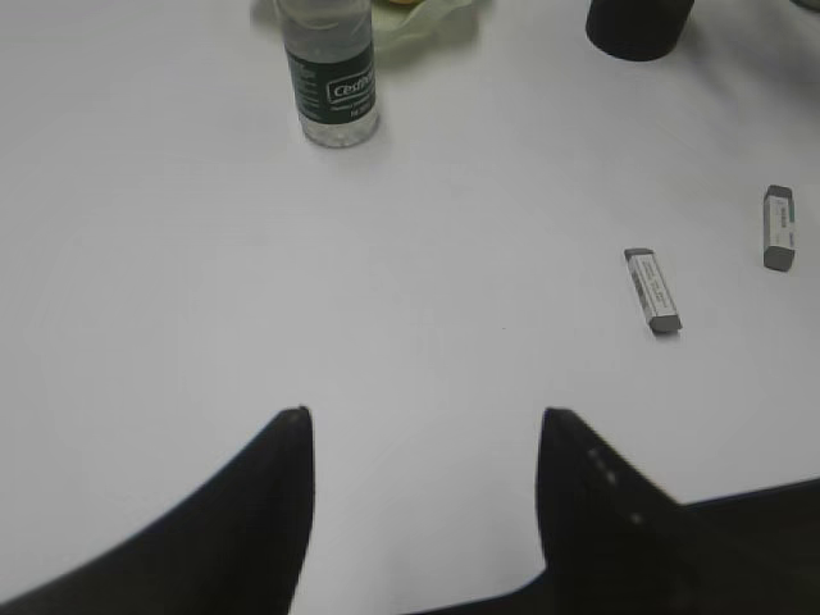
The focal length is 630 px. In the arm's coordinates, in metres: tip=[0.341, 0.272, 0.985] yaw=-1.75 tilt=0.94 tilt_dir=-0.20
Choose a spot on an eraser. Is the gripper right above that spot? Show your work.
Eraser: at (645, 269)
Spot straight below the gripper: (404, 606)
Error right in the picture ≈ 0.151 m
Error up in the picture ≈ 0.192 m
Picture right, in the arm's axes = (cos(yaw), sin(yaw)) = (cos(-1.75), sin(-1.75)) = (-0.178, -0.984)
Picture up, in the arm's axes = (-sin(yaw), cos(yaw)) = (0.984, -0.178)
Move = error right × picture right + error up × picture up = 0.151 × (-0.178, -0.984) + 0.192 × (0.984, -0.178) = (0.162, -0.183) m
Target = tip + move = (0.341, 0.272) + (0.162, -0.183) = (0.503, 0.089) m
Distance to move = √(0.162² + (-0.183)²) = 0.244 m
Lined up (within 0.02 m)? 0.244 ≥ 0.02, so no
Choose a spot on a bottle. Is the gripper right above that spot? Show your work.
Bottle: at (328, 32)
Spot straight below the gripper: (404, 606)
Error right in the picture ≈ -0.051 m
Error up in the picture ≈ 0.304 m
Picture right, in the arm's axes = (cos(yaw), sin(yaw)) = (cos(-1.75), sin(-1.75)) = (-0.178, -0.984)
Picture up, in the arm's axes = (-sin(yaw), cos(yaw)) = (0.984, -0.178)
Move = error right × picture right + error up × picture up = -0.051 × (-0.178, -0.984) + 0.304 × (0.984, -0.178) = (0.308, -0.004) m
Target = tip + move = (0.341, 0.272) + (0.308, -0.004) = (0.649, 0.268) m
Distance to move = √(0.308² + (-0.004)²) = 0.308 m
Lined up (within 0.02 m)? 0.308 ≥ 0.02, so no
